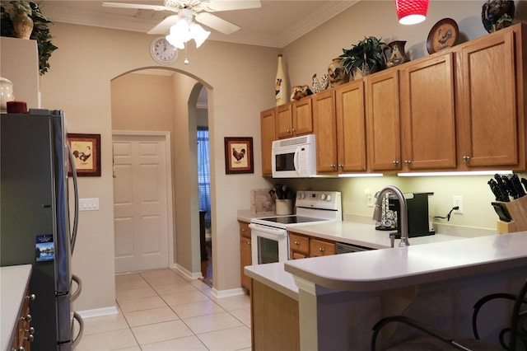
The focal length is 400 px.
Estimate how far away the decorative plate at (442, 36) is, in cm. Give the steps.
Edges: (454, 19), (429, 54)
Real size: about 29.3 cm
Apparent size = sqrt((454 - 429)^2 + (54 - 19)^2) = 43 px
Distance = focal length * real size / apparent size = 400 * 29.3 / 43 = 272.6 cm
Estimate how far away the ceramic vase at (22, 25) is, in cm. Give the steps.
Edges: (23, 14), (23, 39)
Real size: about 17.7 cm
Apparent size = 39 - 14 = 25 px
Distance = focal length * real size / apparent size = 400 * 17.7 / 25 = 283.2 cm
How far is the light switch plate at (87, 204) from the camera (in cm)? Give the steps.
Edges: (78, 204), (99, 204)
Real size: about 20.5 cm
Apparent size = 99 - 78 = 21 px
Distance = focal length * real size / apparent size = 400 * 20.5 / 21 = 390.5 cm
